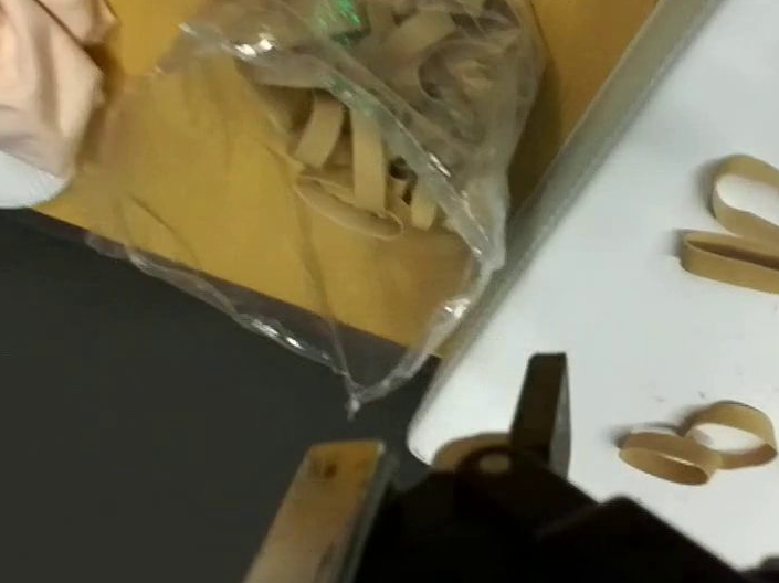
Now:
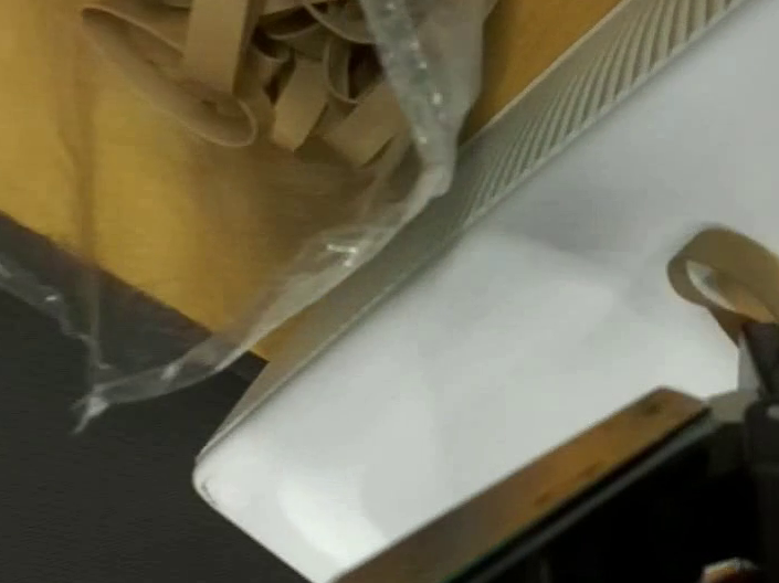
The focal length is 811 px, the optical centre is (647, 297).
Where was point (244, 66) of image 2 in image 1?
[388, 190]
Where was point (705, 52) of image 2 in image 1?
[646, 134]
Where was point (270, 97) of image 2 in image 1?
[406, 202]
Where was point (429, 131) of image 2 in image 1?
[481, 247]
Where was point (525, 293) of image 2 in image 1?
[583, 294]
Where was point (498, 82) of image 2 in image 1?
[558, 130]
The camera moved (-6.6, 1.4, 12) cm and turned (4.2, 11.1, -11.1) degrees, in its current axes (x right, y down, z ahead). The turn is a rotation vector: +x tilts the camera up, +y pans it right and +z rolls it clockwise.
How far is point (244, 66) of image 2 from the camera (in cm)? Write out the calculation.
Same point in image 1: (388, 190)
Lens distortion: small
With the camera's turn undone = (388, 190) rotated by (-4.2, -11.1, 11.1) degrees = (228, 176)
Disparity in y = 176 - 66 = 110 px
Pixels from centre = 176 - 297 = -121 px
Depth = (focal length × move down - pixels from centre × move ahead) / disparity = (811 × 1.4 - (-121) × 12) / 110 = (1135.4 - (-1452)) / 110 = 2587.4 / 110 = 23.5 cm
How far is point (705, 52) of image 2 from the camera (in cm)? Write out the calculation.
Same point in image 1: (646, 134)
Lens distortion: small
With the camera's turn undone = (646, 134) rotated by (-4.2, -11.1, 11.1) degrees = (515, 180)
Disparity in x = 515 - 705 = -190 px
Pixels from centre = 515 - 647 = -132 px
Depth = (focal length × move right - pixels from centre × move ahead) / disparity = (811 × (-6.6) - (-132) × 12) / (-190) = (-5352.6 - (-1584)) / (-190) = -3768.6 / (-190) = 19.8 cm
